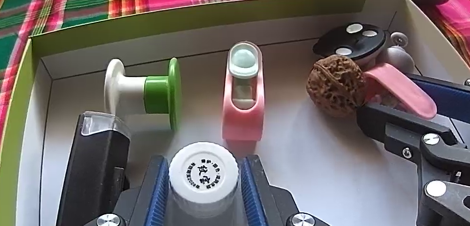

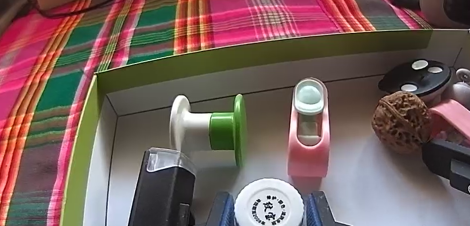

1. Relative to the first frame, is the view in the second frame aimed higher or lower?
Higher
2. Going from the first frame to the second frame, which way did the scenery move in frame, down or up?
Down
